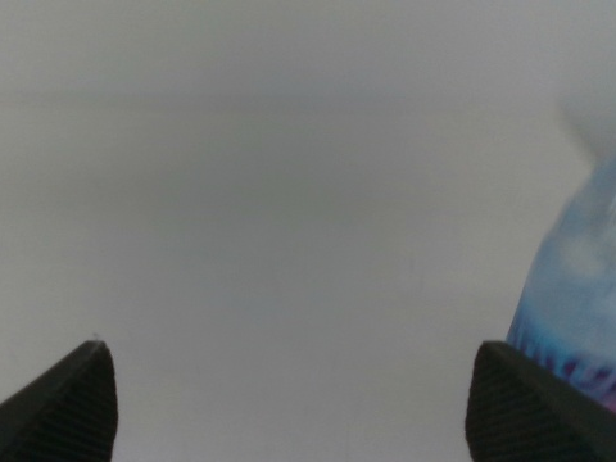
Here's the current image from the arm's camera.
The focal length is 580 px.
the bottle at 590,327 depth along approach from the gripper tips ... 9.7 cm
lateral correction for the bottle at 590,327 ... right
